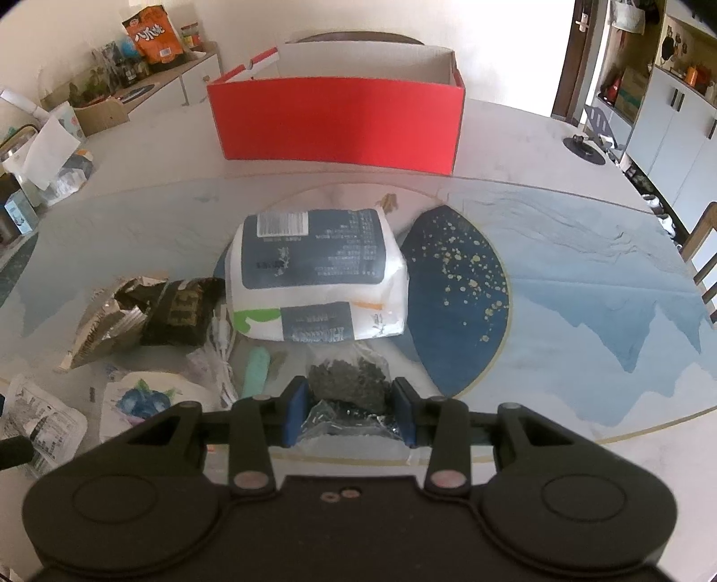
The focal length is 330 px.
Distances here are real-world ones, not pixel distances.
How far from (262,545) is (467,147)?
0.451 m

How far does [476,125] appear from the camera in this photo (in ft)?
1.404

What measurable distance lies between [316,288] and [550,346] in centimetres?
17.7

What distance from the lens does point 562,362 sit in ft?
0.688

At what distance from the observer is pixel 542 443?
7.2cm

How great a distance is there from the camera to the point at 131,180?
377mm

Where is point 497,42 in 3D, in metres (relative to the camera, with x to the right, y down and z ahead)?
(0.516, -0.930, 0.815)

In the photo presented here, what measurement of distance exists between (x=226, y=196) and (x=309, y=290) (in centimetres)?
19.5

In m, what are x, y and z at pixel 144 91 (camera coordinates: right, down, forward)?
(-0.546, -0.566, 0.614)

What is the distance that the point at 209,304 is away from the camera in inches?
8.65

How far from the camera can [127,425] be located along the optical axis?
0.149 metres

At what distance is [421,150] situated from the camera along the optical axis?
320 millimetres

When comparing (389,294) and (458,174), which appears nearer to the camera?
(389,294)

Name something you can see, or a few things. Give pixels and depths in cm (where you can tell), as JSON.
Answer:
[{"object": "red box", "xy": [340, 123], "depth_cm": 31.1}, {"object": "dark packet", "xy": [179, 311], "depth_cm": 20.4}, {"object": "mint-green stick", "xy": [255, 374], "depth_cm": 20.3}, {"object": "white cable", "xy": [222, 340]}]

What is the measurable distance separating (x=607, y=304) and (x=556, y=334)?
79 millimetres

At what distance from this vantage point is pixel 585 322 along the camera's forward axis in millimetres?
229

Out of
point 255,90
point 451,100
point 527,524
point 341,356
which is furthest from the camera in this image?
point 255,90

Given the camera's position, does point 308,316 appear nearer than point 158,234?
Yes
